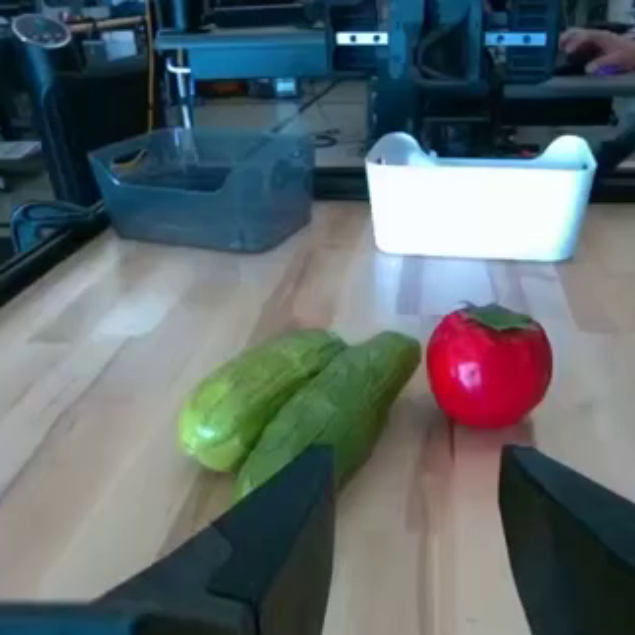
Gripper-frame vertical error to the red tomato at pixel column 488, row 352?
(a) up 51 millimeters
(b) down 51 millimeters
b
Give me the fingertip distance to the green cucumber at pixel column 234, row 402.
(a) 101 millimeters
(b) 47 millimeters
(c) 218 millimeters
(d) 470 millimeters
c
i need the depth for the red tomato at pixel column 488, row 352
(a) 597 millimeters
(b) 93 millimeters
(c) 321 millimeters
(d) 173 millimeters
c
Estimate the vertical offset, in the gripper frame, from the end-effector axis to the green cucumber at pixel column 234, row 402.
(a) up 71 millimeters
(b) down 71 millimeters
b
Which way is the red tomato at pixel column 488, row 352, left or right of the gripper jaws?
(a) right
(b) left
a
